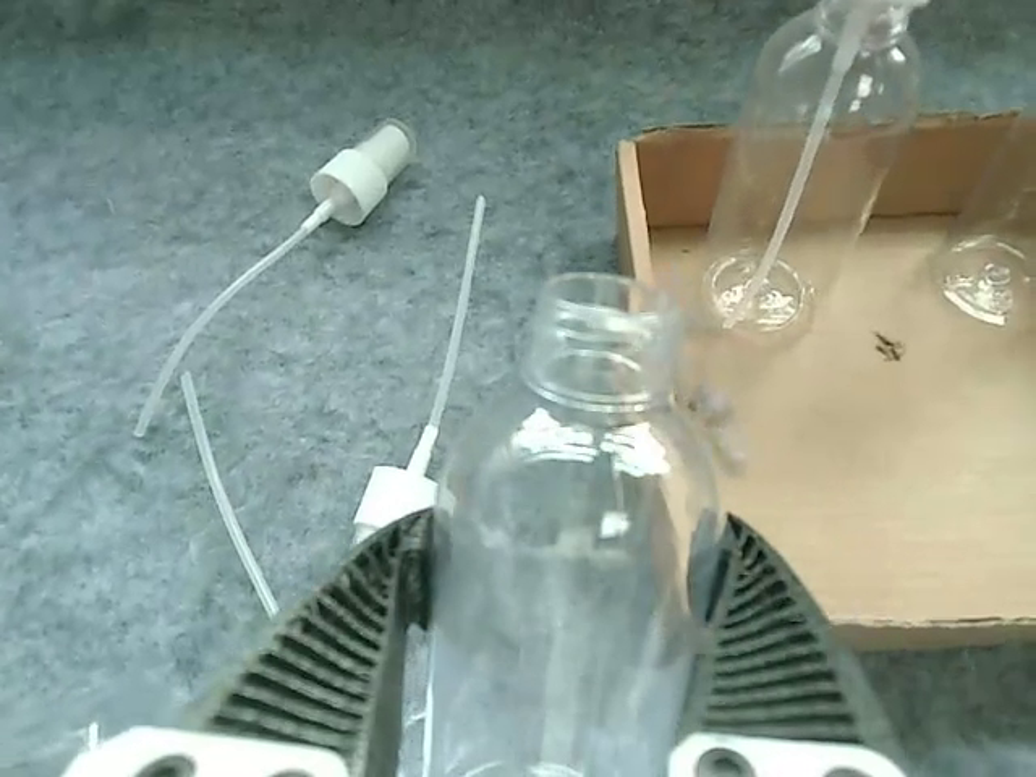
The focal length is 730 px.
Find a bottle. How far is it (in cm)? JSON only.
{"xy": [577, 522], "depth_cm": 10.0}
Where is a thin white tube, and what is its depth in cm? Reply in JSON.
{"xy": [253, 570], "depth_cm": 20.6}
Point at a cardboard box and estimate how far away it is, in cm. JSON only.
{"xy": [891, 476], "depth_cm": 21.3}
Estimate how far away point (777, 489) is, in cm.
21.2
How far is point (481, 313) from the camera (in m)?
0.251
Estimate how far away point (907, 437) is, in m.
0.219
